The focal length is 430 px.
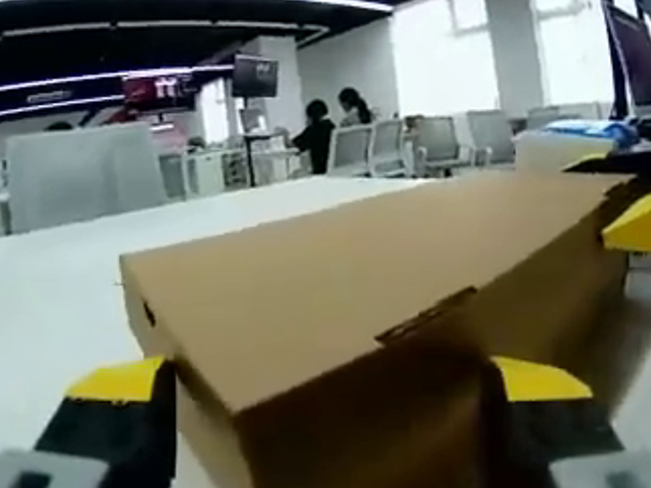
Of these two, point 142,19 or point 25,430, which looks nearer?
point 25,430

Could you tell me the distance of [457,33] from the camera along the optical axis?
4.797m

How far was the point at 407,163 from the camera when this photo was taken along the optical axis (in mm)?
4006

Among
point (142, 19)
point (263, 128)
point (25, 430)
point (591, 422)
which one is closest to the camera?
point (591, 422)

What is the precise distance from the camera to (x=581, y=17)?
3684 millimetres

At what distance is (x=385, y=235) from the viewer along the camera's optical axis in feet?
0.612

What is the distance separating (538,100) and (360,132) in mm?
2581

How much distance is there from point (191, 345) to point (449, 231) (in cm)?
12.2

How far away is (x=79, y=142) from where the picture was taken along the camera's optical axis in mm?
1015

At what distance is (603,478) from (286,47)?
6.348 meters

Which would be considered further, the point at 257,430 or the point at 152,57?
the point at 152,57

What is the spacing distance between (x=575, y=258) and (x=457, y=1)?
18.629 feet

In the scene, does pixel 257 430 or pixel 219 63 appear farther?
pixel 219 63

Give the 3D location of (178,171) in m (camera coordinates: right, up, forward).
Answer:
(-0.899, 0.429, 2.471)

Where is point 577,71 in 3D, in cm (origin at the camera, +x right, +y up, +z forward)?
(289.7, 184.4, 393.5)

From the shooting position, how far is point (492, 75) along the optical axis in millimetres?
4643

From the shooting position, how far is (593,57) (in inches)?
147.69

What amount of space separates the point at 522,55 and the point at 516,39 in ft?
0.706

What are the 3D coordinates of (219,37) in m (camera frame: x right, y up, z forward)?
(-1.525, 2.892, 5.398)

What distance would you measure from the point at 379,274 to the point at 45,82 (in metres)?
6.561

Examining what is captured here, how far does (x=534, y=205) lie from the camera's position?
206 millimetres

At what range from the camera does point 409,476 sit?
121 mm

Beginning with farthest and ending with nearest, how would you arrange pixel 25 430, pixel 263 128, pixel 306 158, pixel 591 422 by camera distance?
pixel 263 128 > pixel 306 158 > pixel 25 430 > pixel 591 422
